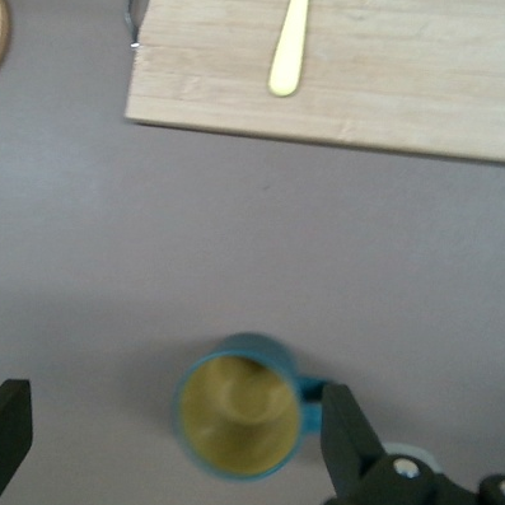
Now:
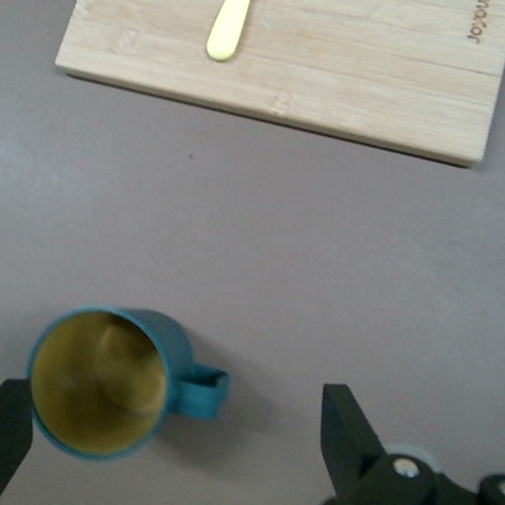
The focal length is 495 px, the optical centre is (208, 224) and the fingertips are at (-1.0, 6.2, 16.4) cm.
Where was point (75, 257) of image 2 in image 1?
[173, 291]
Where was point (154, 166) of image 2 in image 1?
[233, 200]
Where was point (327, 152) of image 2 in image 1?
[395, 169]
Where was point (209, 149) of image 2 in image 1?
[283, 178]
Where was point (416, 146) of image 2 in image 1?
[479, 157]
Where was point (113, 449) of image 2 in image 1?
[265, 470]
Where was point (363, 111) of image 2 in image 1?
[425, 129]
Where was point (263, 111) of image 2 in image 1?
[331, 139]
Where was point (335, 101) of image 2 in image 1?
[397, 122]
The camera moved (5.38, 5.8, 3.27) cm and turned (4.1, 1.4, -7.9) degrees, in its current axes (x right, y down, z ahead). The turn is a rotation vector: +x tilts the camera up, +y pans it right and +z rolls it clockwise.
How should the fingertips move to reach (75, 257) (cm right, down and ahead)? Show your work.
In image 1: (173, 291)
Lens distortion: small
Corrected for the turn = (173, 291) rotated by (-4.1, -1.4, 7.9) degrees = (149, 321)
Parallax in x = 149 − 75 = 74 px
Pixels from centre = 149 − 208 = -59 px
Depth = (focal length × move right − pixels from centre × move ahead) ÷ parallax = (495 × 5.38 − (-59) × 3.27) ÷ 74 = (2663.1 − (-192.93)) ÷ 74 = 2856.03 ÷ 74 = 38.6 cm
Right of the camera = (x − centre x) × depth ÷ focal length = (75 − 208) × 38.6 ÷ 495 = -10.4 cm
Down from the camera = (y − centre y) × depth ÷ focal length = (257 − 224) × 38.6 ÷ 495 = 2.6 cm
From the fingertips = (right, down, depth) − fingertips = (-10.4, 2.6, 38.6) − (-1.0, 6.2, 16.4) = (-9.4, -3.6, 22.2) cm
Between the fingers? no
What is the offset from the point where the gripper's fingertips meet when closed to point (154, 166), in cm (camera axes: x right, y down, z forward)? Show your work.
In image 1: (233, 200)
Lens distortion: small
Corrected for the turn = (233, 200) rotated by (-4.1, -1.4, 7.9) degrees = (222, 238)
Parallax in y = 238 − 166 = 72 px
Pixels from centre = 238 − 224 = 14 px
Depth = (focal length × move down − pixels from centre × move ahead) ÷ parallax = (495 × 5.8 − 14 × 3.27) ÷ 72 = (2871 − 45.78) ÷ 72 = 2825.22 ÷ 72 = 39.2 cm
Right of the camera = (x − centre x) × depth ÷ focal length = (154 − 208) × 39.2 ÷ 495 = -4.3 cm
Down from the camera = (y − centre y) × depth ÷ focal length = (166 − 224) × 39.2 ÷ 495 = -4.6 cm
From the fingertips = (right, down, depth) − fingertips = (-4.3, -4.6, 39.2) − (-1.0, 6.2, 16.4) = (-3.3, -10.8, 22.8) cm
Between the fingers? no
